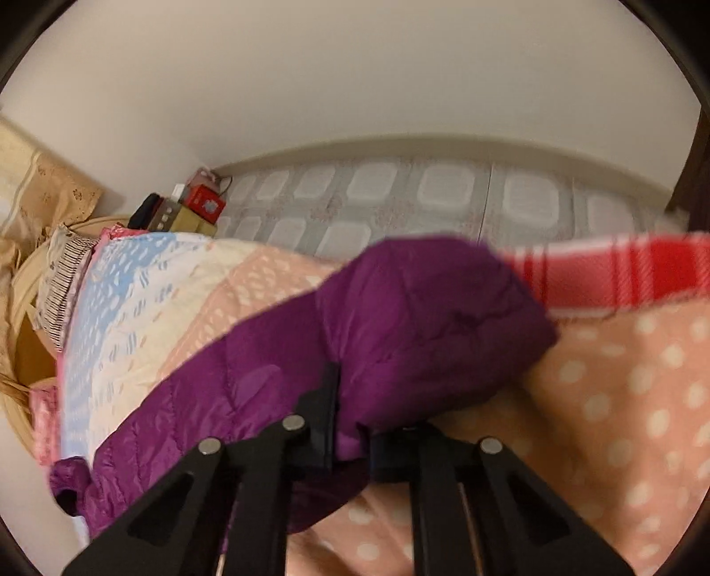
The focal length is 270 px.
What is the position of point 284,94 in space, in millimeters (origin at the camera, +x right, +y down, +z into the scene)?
(-230, -760, 759)

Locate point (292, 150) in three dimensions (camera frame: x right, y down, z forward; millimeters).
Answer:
(-258, -710, 1117)

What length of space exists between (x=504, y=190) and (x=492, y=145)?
0.154 metres

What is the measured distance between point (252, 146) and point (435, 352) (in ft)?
4.774

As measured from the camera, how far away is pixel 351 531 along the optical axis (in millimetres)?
95

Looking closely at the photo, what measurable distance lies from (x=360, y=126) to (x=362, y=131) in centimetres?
3.0

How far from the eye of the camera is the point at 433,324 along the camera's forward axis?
84 mm

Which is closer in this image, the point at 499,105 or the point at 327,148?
the point at 499,105

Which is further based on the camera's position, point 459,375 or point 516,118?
point 516,118

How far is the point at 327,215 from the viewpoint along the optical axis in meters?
1.043

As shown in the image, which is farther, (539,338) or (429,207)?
(429,207)

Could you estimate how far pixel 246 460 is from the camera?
63 mm

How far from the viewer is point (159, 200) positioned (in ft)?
3.688

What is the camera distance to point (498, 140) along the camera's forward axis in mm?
625

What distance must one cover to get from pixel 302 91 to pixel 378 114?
0.280 meters

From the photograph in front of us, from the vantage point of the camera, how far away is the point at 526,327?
0.277 ft

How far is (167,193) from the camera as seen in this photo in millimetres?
1392
